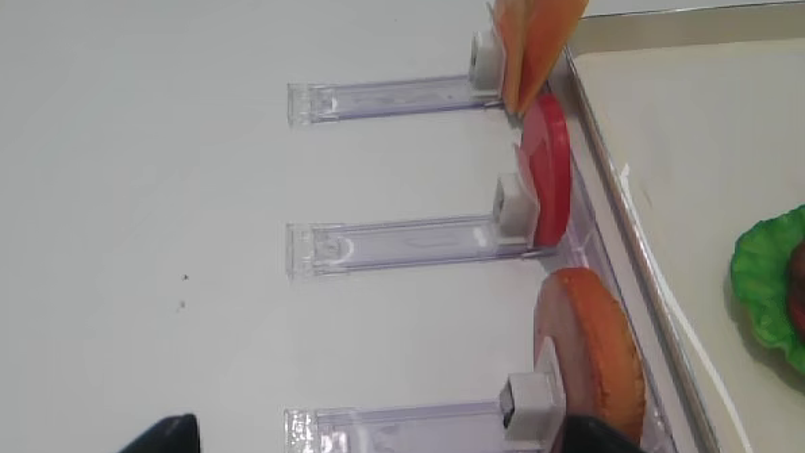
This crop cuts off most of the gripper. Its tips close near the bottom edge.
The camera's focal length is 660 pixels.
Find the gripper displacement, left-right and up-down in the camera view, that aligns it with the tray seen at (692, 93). Right 8.9 inches, then up 1.1 inches.
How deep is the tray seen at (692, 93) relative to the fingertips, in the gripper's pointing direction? 15.0 inches.
